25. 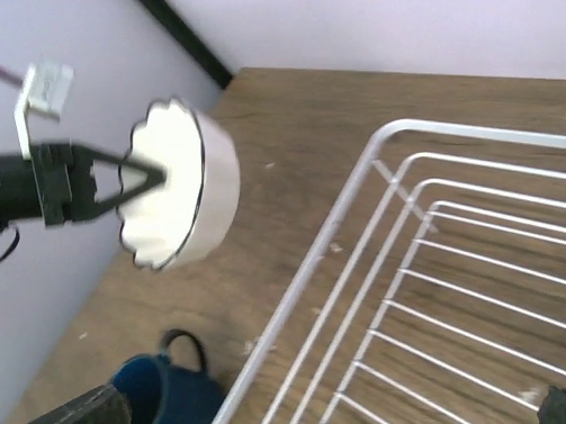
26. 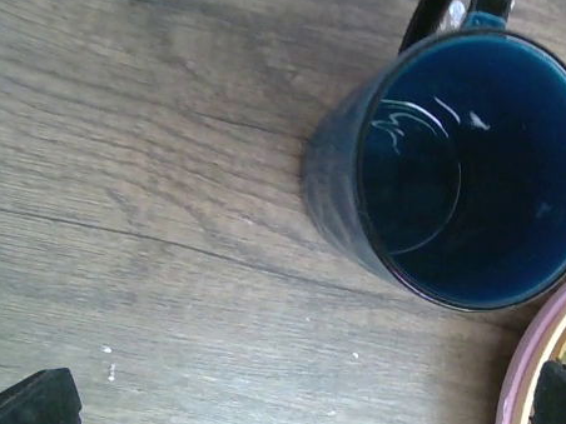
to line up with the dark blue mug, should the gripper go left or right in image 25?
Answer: left
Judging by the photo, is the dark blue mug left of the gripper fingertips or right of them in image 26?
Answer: right
